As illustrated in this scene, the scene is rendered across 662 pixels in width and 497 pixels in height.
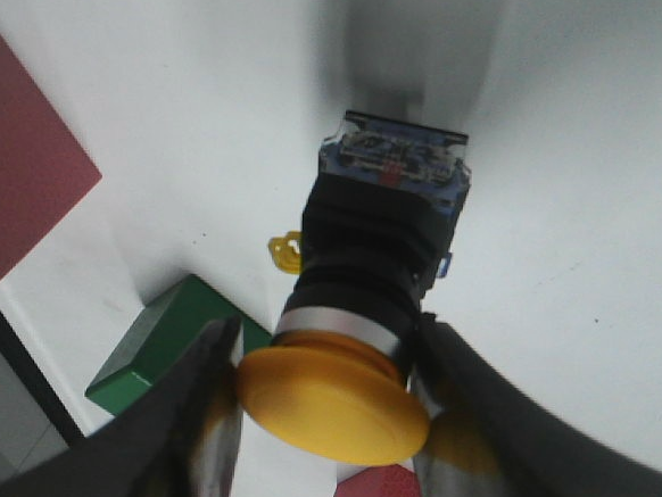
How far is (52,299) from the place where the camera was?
29.4 centimetres

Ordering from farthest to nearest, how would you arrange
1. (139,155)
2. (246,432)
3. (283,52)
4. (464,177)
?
(246,432), (139,155), (283,52), (464,177)

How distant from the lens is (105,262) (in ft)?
0.83

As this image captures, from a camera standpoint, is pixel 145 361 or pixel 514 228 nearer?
pixel 514 228

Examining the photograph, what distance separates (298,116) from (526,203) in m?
0.07

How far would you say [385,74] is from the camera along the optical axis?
147 mm

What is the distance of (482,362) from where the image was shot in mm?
99

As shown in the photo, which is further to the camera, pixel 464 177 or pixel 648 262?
pixel 648 262

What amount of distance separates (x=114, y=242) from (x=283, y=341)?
0.515 feet

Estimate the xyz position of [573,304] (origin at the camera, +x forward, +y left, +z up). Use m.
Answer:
(0.181, -0.078, -0.018)

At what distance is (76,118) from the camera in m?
0.20

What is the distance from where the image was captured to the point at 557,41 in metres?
0.13

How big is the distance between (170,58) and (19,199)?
70mm

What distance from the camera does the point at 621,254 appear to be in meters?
0.16

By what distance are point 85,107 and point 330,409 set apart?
146 mm

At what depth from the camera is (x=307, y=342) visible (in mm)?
105

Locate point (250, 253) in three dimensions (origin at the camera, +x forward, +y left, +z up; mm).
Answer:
(216, 31, -2)

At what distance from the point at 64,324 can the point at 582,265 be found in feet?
0.87

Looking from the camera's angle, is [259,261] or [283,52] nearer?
[283,52]

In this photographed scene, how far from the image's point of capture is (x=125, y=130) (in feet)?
0.63

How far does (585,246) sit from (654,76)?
5.4 centimetres

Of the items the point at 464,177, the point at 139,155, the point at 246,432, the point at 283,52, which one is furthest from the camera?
the point at 246,432

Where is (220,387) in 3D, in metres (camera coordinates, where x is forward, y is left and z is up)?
(0.102, 0.020, -0.025)
